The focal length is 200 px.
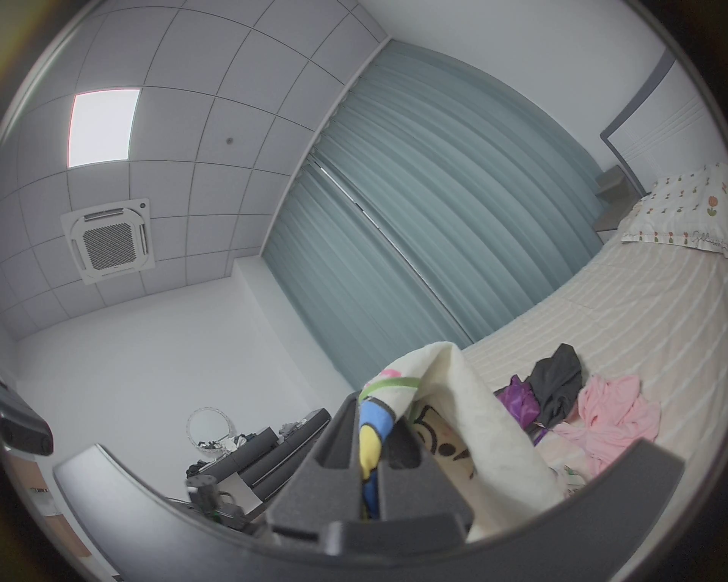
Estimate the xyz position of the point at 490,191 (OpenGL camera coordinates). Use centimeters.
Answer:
(90.5, 71.2, -115.4)

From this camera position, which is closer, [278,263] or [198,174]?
[198,174]

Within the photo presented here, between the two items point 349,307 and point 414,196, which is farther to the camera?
point 349,307

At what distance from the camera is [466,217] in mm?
1294

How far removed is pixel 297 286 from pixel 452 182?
2131 mm

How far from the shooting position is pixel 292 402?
2249mm

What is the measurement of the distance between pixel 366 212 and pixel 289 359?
189.4 centimetres

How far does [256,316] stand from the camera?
8.176 feet

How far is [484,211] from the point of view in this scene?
3.977ft

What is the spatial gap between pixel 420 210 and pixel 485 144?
0.722m

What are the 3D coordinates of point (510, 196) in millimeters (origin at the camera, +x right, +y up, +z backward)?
(1029, 666, -1084)

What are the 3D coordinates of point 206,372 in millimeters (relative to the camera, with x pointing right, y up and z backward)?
(-1857, -954, -1828)

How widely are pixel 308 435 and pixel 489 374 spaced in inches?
76.38

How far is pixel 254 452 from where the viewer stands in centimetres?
135.6

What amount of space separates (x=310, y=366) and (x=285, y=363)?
0.339 meters

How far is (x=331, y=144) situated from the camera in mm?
1762

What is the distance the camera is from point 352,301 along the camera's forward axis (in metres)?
2.072

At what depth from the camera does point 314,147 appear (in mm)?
1888

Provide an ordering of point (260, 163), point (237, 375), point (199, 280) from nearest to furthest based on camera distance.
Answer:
point (260, 163) < point (237, 375) < point (199, 280)

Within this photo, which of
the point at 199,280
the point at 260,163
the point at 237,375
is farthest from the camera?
the point at 199,280

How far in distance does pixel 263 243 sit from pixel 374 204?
1955 mm

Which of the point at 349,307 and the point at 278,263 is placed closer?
the point at 349,307

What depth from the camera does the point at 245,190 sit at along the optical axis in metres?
1.838
